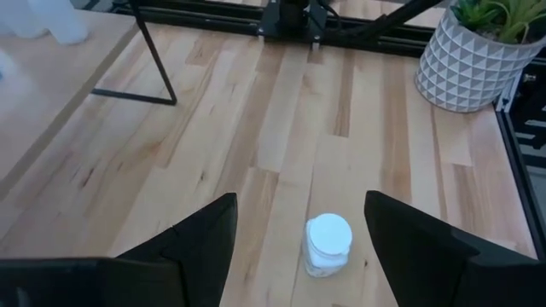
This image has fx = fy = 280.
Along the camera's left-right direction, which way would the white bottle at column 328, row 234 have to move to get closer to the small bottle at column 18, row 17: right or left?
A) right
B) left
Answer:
B
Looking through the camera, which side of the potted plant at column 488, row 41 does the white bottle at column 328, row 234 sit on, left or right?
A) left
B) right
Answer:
A
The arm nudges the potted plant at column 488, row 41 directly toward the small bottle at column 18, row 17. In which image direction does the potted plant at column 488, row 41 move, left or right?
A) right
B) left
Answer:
B
